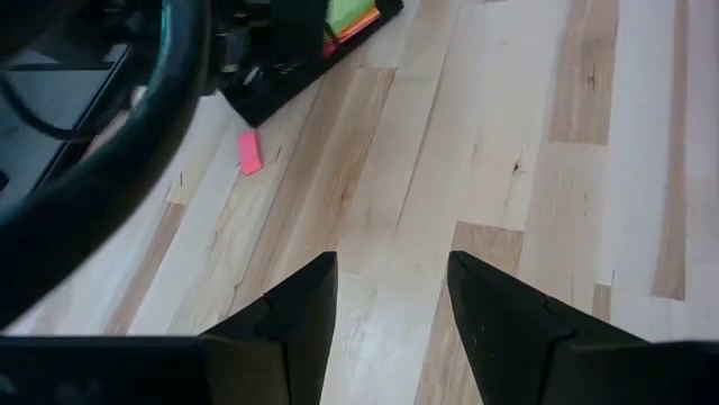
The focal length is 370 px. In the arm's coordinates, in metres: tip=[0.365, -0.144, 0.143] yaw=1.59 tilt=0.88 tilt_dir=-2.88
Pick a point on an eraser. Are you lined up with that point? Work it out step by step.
Eraser: pixel (248, 152)
Spot straight below the gripper: (444, 342)
Error right in the picture ≈ -0.172 m
Error up in the picture ≈ 0.187 m
Picture right, in the arm's axes = (cos(yaw), sin(yaw)) = (cos(1.59), sin(1.59)) = (-0.019, 1.000)
Picture up, in the arm's axes = (-sin(yaw), cos(yaw)) = (-1.000, -0.019)
Move = error right × picture right + error up × picture up = -0.172 × (-0.019, 1.000) + 0.187 × (-1.000, -0.019) = (-0.184, -0.176) m
New position = tip + move = (0.365, -0.144) + (-0.184, -0.176) = (0.181, -0.320) m
Distance to move = √((-0.184)² + (-0.176)²) = 0.255 m
Lined up (within 0.02 m)? 0.255 ≥ 0.02, so no
